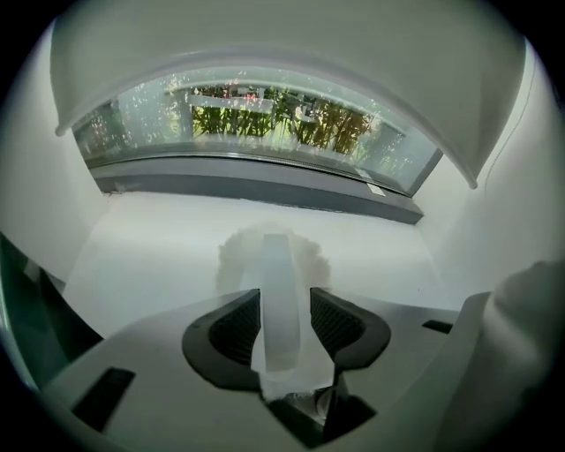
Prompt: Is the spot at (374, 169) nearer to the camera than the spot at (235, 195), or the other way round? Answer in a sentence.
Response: That would be the spot at (235, 195).

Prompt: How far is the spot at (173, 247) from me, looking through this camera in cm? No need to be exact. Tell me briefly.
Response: Roughly 17 cm from the viewpoint.

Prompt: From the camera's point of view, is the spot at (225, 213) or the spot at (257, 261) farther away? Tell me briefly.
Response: the spot at (225, 213)

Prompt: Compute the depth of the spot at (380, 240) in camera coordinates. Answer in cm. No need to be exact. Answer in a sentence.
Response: That's 25 cm.

